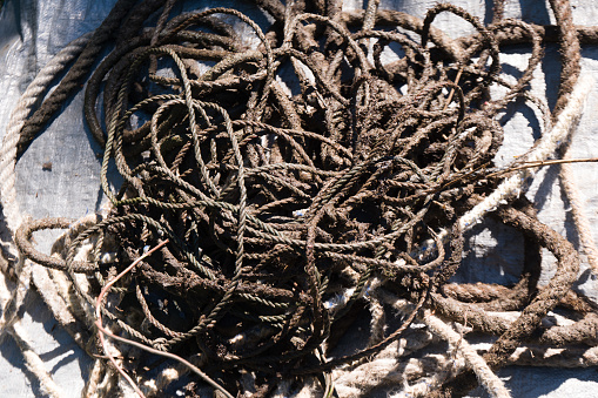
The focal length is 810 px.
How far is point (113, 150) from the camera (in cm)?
111.6
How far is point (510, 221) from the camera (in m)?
1.053
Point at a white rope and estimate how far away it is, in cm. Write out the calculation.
Position in the image: (535, 154)
Edges: (467, 229), (592, 78)
Size in the image = √((592 - 467)² + (229 - 78)²) = 196 px
Physical size ≈ 26.0 cm
Distance from the camera = focal length × physical size / size in the image = 810 × 26.0 / 196 = 107.4 cm
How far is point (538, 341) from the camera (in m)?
1.009
